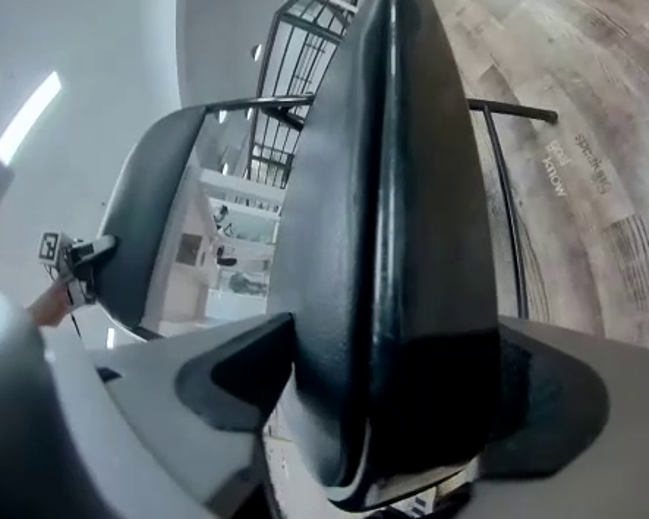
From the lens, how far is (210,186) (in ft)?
2.464

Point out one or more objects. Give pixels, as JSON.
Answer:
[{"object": "seat", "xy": [390, 207]}, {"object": "backrest", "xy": [148, 207]}]

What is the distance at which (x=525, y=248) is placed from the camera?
1.071ft

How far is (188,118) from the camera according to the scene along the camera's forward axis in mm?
401

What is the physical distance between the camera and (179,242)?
70.4 cm

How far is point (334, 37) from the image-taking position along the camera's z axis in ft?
5.701

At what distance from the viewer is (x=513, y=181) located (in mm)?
342

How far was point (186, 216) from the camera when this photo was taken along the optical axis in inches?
27.90
